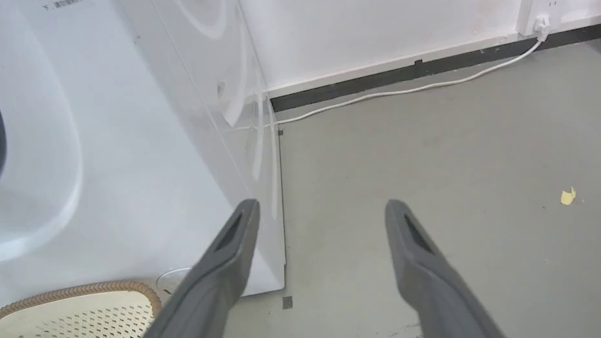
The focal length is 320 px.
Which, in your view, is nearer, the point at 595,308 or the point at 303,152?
the point at 595,308

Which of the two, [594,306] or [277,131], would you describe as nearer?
[594,306]

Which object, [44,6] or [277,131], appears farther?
[277,131]

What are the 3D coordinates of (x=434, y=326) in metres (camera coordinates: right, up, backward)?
(0.031, -0.036, -0.068)

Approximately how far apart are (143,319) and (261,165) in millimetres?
289

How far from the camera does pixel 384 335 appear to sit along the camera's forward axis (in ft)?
1.412

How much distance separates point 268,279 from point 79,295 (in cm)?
25.4

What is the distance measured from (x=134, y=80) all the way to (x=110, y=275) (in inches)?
11.70

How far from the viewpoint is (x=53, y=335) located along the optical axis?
0.459 m

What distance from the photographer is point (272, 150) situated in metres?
0.681

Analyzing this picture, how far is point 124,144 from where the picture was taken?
0.272 meters

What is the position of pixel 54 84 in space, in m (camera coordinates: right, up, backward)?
(-0.192, 0.066, -0.252)

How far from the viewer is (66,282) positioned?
0.413 m

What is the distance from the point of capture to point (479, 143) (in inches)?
25.26

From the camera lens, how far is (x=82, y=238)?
1.159 ft

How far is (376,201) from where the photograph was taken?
1.973 feet

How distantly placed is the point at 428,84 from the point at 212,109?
2.120 ft

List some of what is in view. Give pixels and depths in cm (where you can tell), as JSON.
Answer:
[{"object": "socket", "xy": [540, 4], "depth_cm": 71.7}, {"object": "yellow scrap", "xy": [568, 196], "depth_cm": 51.6}, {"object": "white cable", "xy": [405, 91]}, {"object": "basket", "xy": [115, 309], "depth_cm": 43.7}, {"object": "washing machine", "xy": [96, 123], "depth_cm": 25.7}]
